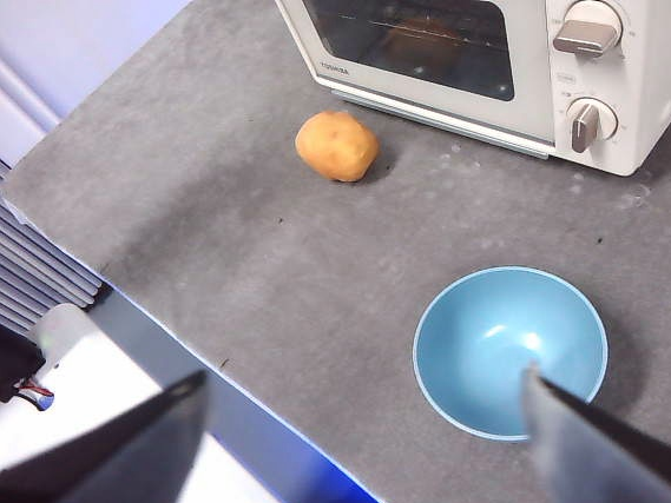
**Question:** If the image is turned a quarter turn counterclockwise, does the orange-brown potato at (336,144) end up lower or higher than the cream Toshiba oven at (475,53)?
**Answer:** lower

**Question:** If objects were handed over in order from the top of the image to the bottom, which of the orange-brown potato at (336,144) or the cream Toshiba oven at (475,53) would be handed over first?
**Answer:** the cream Toshiba oven

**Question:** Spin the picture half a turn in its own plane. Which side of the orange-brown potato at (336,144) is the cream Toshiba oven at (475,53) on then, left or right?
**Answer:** left

